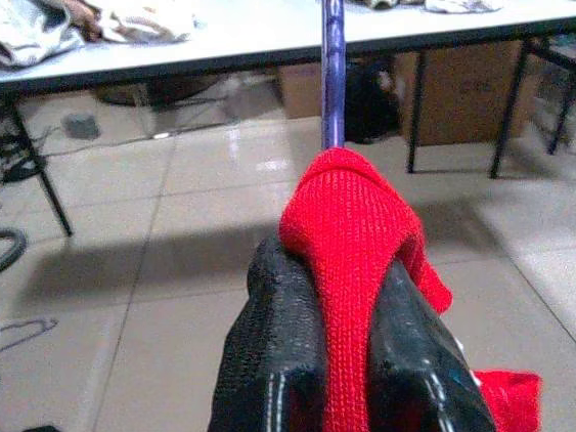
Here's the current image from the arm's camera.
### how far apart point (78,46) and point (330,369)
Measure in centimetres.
79.8

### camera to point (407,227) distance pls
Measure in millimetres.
74

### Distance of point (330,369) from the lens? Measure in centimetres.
6.0

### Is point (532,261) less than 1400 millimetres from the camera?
Yes

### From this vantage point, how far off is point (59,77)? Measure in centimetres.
58.2

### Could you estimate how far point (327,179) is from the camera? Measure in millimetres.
77

